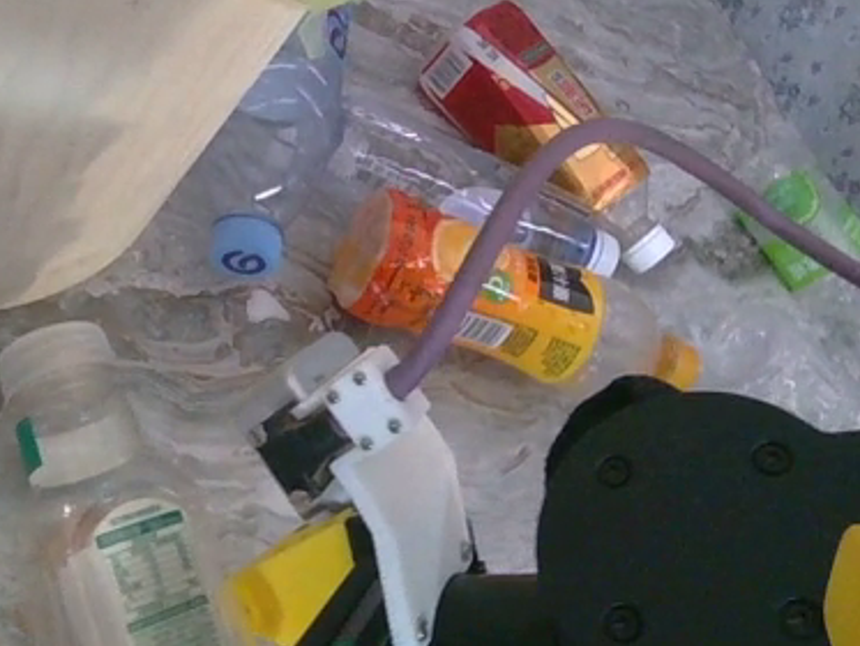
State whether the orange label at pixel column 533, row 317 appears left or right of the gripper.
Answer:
right
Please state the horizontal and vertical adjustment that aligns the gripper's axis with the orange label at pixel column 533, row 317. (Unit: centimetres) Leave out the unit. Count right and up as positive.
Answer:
(7.7, -15.1)
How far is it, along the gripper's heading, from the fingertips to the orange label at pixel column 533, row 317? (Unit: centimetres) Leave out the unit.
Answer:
30.9
